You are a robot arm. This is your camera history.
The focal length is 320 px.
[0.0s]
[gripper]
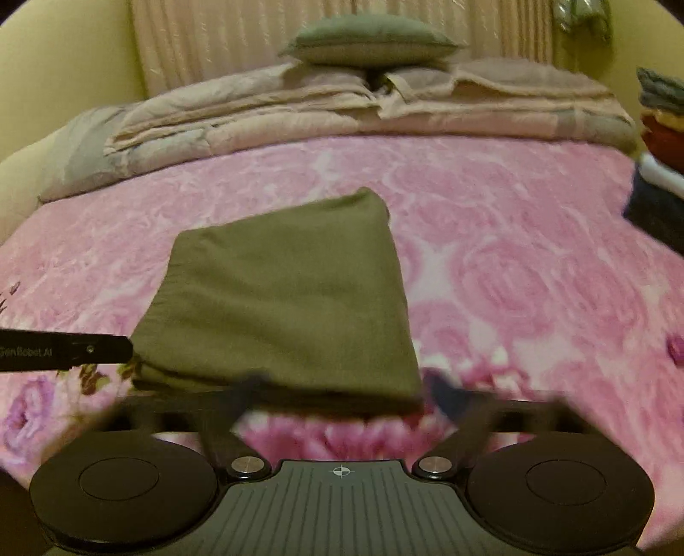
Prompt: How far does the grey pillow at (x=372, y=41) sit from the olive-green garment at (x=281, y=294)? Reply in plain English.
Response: About 65.3cm apart.

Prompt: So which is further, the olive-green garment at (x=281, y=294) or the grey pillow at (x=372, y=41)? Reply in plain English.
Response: The grey pillow lies farther out.

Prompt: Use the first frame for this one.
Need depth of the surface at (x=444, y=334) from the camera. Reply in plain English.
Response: Close to 22.9cm.

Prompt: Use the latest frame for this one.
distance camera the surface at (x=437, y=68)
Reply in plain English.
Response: It's about 57.2cm away.

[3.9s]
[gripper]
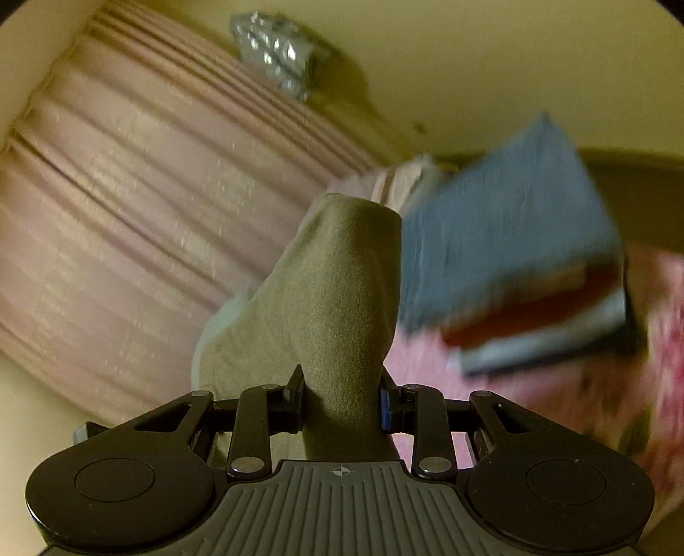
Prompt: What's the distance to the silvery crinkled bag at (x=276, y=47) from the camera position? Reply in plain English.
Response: Around 129.6cm.

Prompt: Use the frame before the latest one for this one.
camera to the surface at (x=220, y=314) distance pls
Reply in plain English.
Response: Around 21.4cm.

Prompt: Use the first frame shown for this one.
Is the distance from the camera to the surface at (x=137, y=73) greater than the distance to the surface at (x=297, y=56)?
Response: yes

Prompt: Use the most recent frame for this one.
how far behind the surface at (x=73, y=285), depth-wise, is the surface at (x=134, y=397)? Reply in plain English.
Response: 29.7cm behind.

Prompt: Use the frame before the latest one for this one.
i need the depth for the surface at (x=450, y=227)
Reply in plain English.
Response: The camera is 33.7cm from the surface at (x=450, y=227).

